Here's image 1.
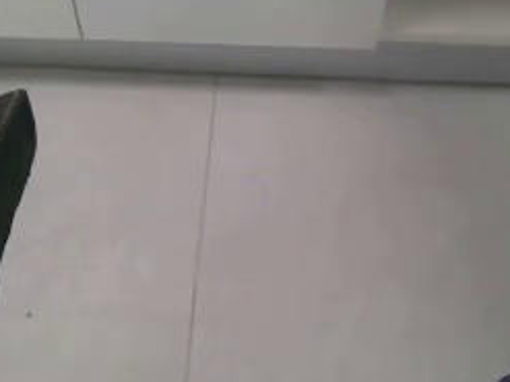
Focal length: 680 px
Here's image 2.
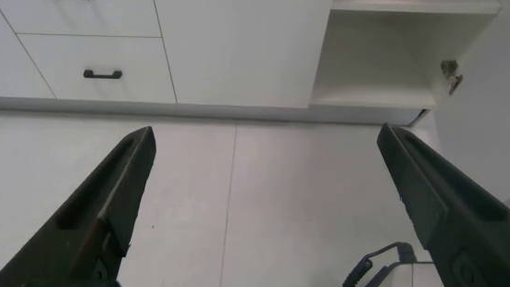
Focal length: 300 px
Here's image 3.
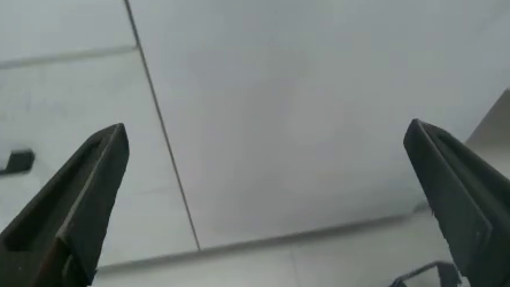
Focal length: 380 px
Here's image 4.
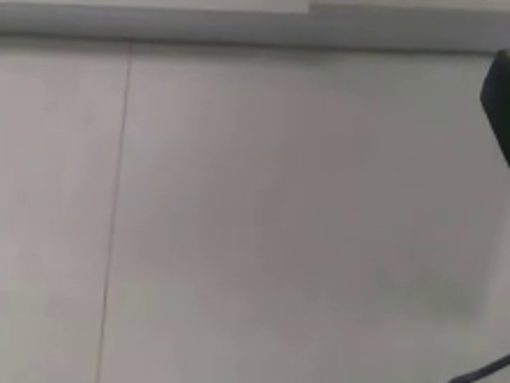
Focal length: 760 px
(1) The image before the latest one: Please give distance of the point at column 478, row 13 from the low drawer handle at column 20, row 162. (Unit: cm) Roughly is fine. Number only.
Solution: 42
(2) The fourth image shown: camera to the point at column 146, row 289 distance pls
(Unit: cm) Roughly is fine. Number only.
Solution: 79
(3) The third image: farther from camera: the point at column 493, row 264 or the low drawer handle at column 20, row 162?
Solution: low drawer handle at column 20, row 162
